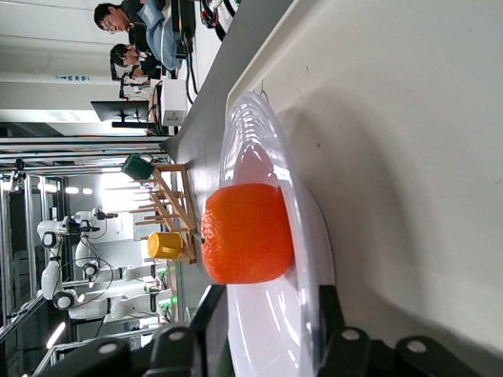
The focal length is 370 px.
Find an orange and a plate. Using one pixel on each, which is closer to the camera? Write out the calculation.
Orange: pixel (248, 248), depth ≈ 22.0 cm
Plate: pixel (275, 324), depth ≈ 26.7 cm
Depths: 22.0 < 26.7
Closer to the camera: orange
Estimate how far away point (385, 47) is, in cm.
15.2
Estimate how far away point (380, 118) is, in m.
0.157
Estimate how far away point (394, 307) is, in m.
0.153
